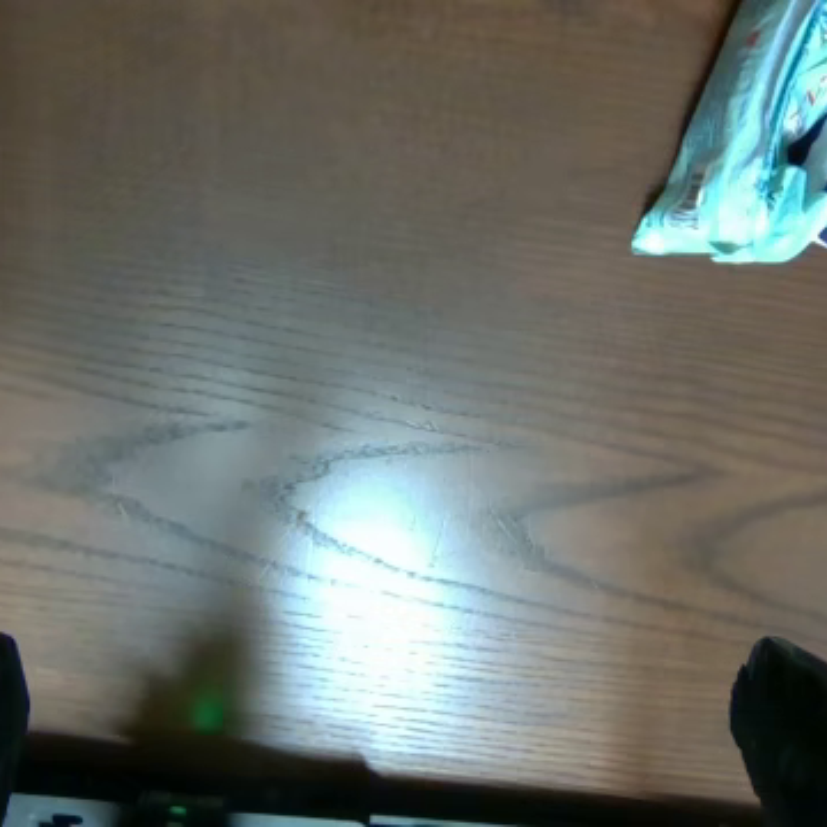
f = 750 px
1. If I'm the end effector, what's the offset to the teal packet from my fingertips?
127 mm to the right; 23 mm up; 193 mm forward
